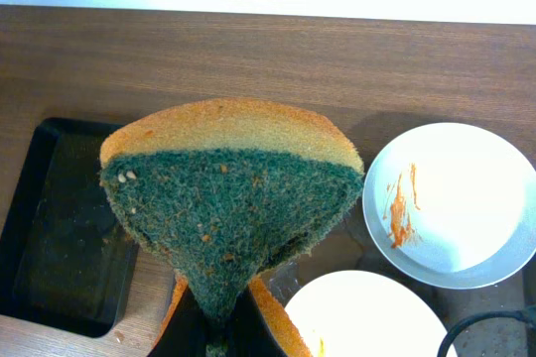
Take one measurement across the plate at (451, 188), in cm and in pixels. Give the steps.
Physical size ≈ 18.8 cm
Edge pixels: (450, 123), (450, 288)
Apparent size = 288 - 123 = 165 px
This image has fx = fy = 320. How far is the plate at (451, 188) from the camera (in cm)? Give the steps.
Distance from the camera = focal length × physical size / apparent size = 320 × 18.8 / 165 = 36.5 cm
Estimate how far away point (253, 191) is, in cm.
6.7
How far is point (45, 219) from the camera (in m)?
0.47
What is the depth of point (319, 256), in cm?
39.9
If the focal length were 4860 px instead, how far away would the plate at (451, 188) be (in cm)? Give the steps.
Distance from the camera = focal length × physical size / apparent size = 4860 × 18.8 / 165 = 553.7 cm
